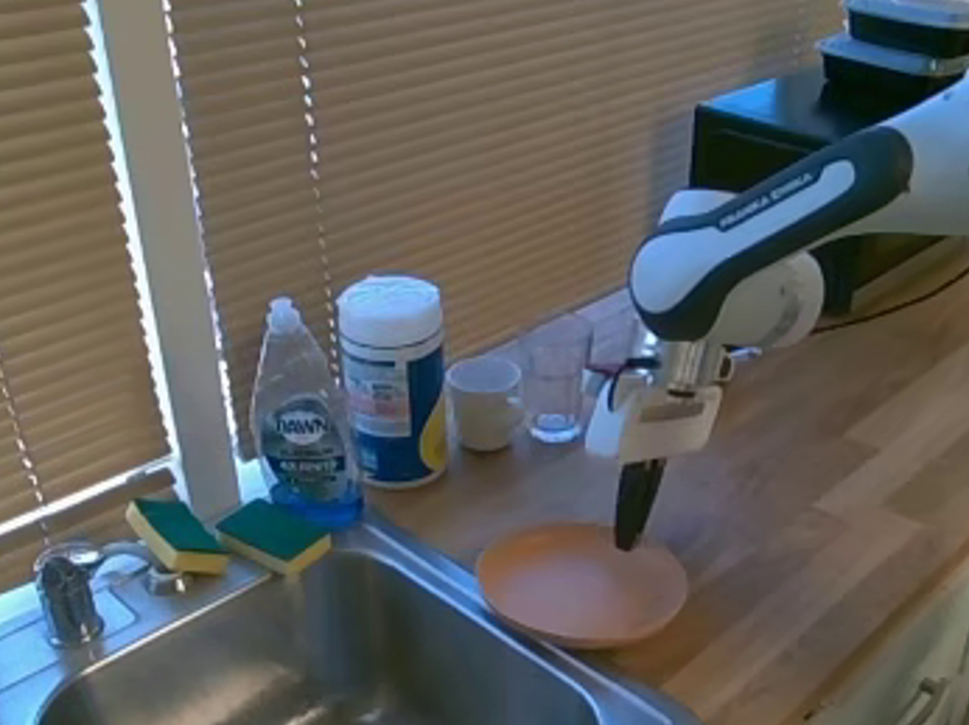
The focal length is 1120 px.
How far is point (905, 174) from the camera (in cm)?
78.2
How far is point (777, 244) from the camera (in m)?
0.84
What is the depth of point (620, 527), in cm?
110.2
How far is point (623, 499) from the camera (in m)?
1.09
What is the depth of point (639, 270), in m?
0.92
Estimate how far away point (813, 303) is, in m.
0.95
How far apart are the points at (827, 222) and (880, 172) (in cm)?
5.0
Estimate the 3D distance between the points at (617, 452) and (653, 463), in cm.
9.5
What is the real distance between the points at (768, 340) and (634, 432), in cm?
14.4
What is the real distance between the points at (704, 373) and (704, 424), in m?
0.11
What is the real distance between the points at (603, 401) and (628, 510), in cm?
13.9
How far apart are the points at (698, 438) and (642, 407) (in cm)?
14.4
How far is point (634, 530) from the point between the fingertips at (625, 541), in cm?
2.3
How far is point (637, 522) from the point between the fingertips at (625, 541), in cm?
3.0
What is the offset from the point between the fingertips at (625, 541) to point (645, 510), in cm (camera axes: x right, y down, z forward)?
1.8, -3.1, -1.1
